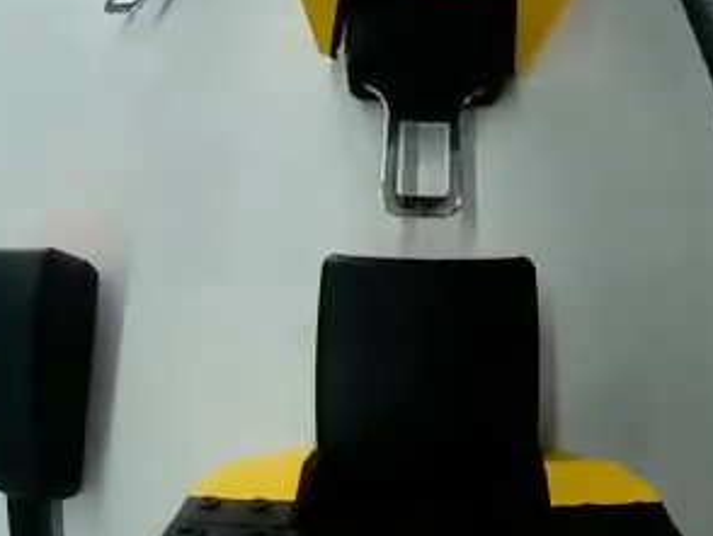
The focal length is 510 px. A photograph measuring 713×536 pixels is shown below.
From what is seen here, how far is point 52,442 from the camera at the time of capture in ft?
0.40

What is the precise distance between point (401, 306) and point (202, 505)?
0.193ft

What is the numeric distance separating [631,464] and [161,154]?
0.17 meters

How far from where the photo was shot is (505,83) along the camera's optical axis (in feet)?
0.50

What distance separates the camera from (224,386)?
0.447ft

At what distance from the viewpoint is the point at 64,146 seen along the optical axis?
0.17 meters

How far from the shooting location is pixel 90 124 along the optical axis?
0.17 meters

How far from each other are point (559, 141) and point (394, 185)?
5.3cm

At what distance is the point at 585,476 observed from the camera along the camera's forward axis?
88 mm

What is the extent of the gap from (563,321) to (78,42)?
213 mm

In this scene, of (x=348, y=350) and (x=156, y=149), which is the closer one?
(x=348, y=350)

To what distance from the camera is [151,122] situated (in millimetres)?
164

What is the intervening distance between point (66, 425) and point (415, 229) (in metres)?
0.12

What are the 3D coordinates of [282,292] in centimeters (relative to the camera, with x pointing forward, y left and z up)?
(14.2, 2.1, -0.7)

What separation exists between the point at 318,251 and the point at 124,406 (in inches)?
2.94

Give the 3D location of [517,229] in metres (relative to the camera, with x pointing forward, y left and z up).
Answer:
(0.139, -0.045, 0.010)

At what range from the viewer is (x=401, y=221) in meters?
0.14

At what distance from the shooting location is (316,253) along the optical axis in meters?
0.14

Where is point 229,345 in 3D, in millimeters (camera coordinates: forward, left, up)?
(139, 36, -22)

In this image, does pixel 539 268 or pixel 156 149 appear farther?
pixel 156 149

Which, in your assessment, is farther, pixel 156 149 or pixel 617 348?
pixel 156 149
